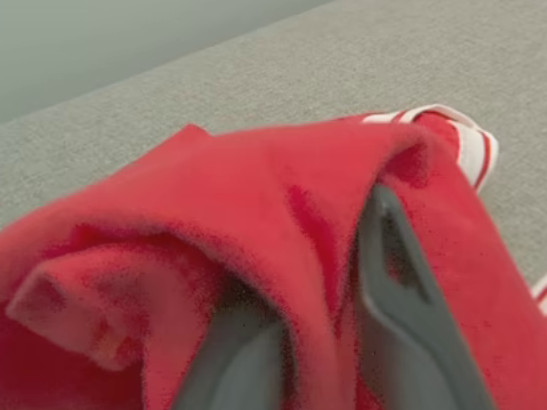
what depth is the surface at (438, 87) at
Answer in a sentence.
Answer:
In this image, the depth of the surface at (438, 87) is roughly 34.5cm.
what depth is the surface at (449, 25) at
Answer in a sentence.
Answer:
In this image, the depth of the surface at (449, 25) is roughly 40.5cm.
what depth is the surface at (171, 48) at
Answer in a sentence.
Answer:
In this image, the depth of the surface at (171, 48) is roughly 74.1cm.
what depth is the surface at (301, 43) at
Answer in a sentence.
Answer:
In this image, the depth of the surface at (301, 43) is roughly 40.8cm.
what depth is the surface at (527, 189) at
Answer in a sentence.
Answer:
In this image, the depth of the surface at (527, 189) is roughly 27.6cm.
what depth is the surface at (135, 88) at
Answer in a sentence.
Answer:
In this image, the depth of the surface at (135, 88) is roughly 38.6cm.
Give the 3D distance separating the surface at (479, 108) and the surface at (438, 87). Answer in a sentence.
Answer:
In the real scene, the surface at (479, 108) and the surface at (438, 87) are separated by 2.8cm, point to point.
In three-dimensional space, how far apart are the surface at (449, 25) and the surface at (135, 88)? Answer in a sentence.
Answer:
The straight-line distance between the surface at (449, 25) and the surface at (135, 88) is 20.0cm.
